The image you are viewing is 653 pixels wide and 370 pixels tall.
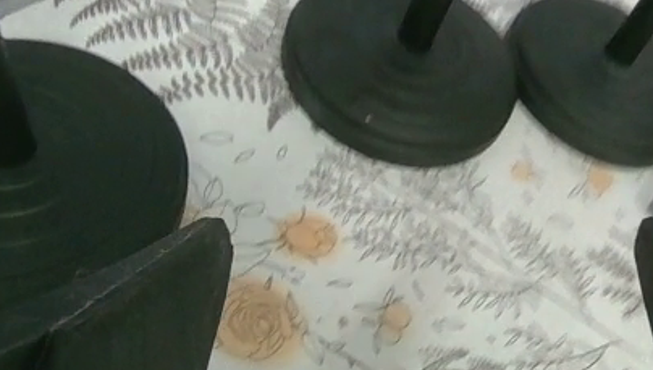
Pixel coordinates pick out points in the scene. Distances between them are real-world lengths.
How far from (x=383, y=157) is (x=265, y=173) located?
0.162 feet

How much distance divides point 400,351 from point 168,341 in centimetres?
14.6

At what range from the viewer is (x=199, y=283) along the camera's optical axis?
0.136m

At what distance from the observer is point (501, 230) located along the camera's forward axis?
29.1cm

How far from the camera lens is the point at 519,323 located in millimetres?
269

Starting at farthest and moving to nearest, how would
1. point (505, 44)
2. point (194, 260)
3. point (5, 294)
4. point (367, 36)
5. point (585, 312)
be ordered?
point (505, 44), point (367, 36), point (585, 312), point (5, 294), point (194, 260)

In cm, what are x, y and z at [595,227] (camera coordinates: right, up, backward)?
(12.2, -2.0, -30.2)

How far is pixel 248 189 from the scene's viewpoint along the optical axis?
27.7 centimetres

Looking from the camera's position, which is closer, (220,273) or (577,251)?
(220,273)

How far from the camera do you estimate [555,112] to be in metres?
0.320

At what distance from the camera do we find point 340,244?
0.273 metres

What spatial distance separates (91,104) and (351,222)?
0.104 metres

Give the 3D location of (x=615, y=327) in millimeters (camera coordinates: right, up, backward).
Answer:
(120, -60, -277)

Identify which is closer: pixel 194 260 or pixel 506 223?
pixel 194 260

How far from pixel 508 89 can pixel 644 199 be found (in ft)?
0.281

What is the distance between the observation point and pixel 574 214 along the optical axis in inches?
11.94

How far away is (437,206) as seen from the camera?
0.955 feet

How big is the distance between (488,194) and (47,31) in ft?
0.636

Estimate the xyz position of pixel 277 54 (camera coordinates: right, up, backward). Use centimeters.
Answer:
(-2.1, 5.9, -31.8)

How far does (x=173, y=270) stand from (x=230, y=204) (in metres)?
0.149

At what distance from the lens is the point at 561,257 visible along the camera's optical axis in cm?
29.0

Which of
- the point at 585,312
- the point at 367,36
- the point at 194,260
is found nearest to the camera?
the point at 194,260
